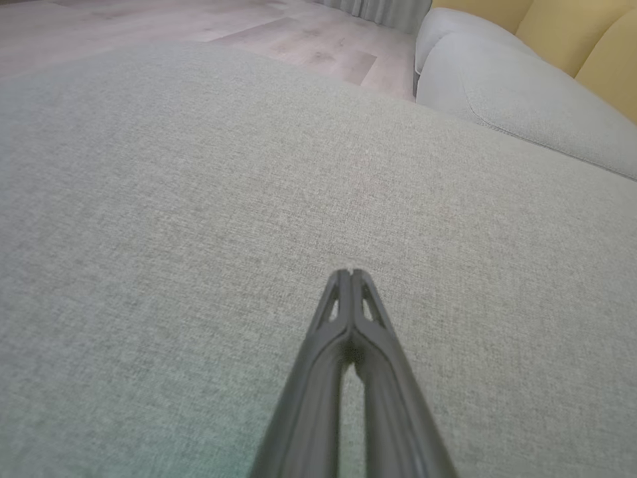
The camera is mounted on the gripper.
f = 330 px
(1) What's the depth to point <212, 461>, in millimetres?
Solution: about 105 mm
(2) Who is nearer to the camera, point <334, 249> or point <206, 18>?
Solution: point <334, 249>
(3) Point <26, 280> is how far from the camera, in millimetres?
Solution: about 134 mm
(4) What's the depth of point <515, 319> in this frame, in millimetres?
Solution: about 153 mm
(5) Tell me which of point <278, 153> and point <438, 30> sits nearer to the lens.
Solution: point <278, 153>
(6) Could you tell me how far apart point <334, 249> and point <515, 319> really are, in millimetres?
Solution: about 98 mm
(7) Straight-line distance, point <278, 153> to point <438, 30>, in millimetres?
Solution: about 1702 mm
(8) Measure how far point <212, 461> and point <26, 280> are from each other. Report lengths in millimetres.
Solution: about 102 mm
